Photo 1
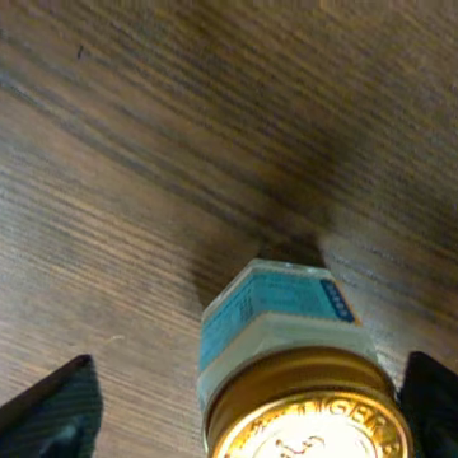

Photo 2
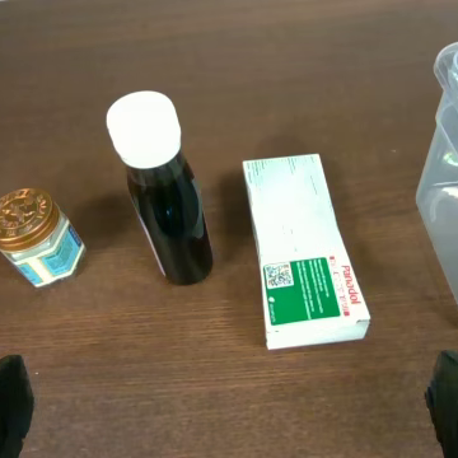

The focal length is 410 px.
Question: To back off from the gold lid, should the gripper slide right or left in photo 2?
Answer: right

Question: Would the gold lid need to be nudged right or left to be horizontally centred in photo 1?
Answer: left

